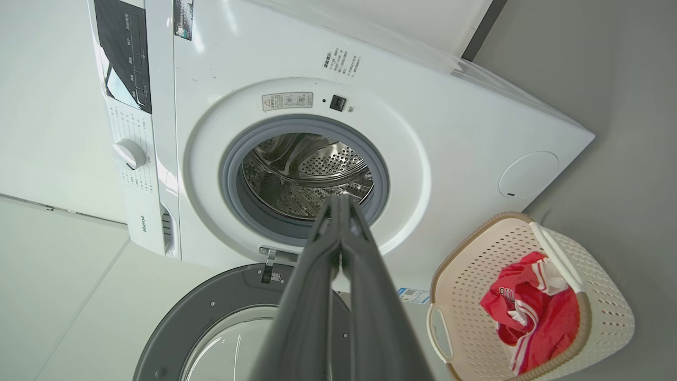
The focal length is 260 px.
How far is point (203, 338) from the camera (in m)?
0.53
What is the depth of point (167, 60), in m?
0.37
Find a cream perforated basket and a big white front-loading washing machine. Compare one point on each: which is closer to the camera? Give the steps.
Cream perforated basket: at (511, 236), depth ≈ 50.1 cm
Big white front-loading washing machine: at (283, 106), depth ≈ 42.8 cm
Compare the depths: 42.8 < 50.1
Closer: big white front-loading washing machine
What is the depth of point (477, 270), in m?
0.58
